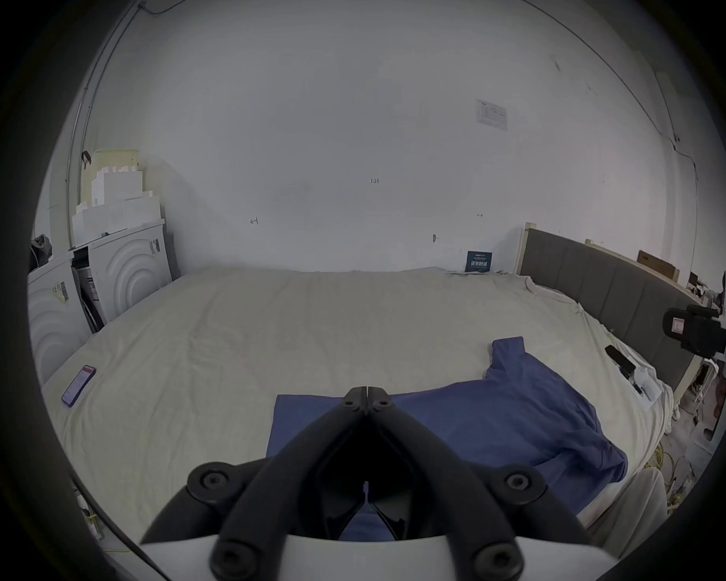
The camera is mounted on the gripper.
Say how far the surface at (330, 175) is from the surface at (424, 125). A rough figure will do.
57 cm

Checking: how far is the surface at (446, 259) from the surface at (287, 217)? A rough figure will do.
91 cm

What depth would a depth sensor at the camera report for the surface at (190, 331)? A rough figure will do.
53 cm

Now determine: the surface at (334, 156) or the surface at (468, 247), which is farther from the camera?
The surface at (468, 247)

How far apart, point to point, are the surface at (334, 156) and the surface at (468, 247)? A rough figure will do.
89 cm

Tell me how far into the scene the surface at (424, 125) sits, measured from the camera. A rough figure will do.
92 cm

